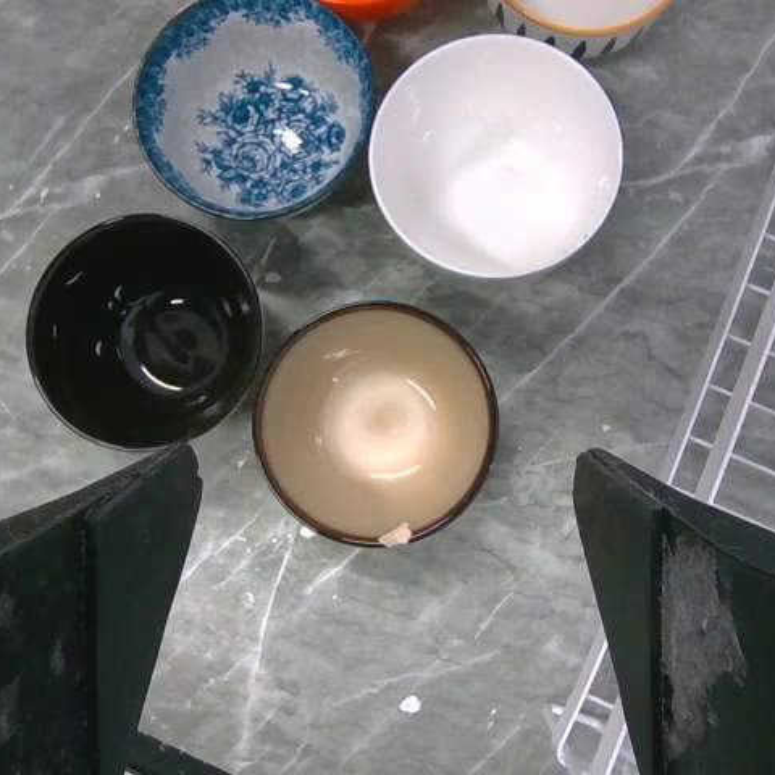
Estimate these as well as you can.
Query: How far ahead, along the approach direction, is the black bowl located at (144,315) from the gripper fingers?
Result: 16.4 cm
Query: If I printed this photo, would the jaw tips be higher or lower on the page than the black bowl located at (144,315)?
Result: lower
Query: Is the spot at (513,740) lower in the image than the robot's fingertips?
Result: yes
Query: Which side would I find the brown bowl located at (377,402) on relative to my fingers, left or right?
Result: left
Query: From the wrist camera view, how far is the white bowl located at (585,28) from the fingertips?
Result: 27.1 cm
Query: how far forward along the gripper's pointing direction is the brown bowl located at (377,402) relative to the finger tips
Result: 13.0 cm
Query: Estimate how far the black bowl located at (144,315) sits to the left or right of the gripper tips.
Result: left 14.1 cm
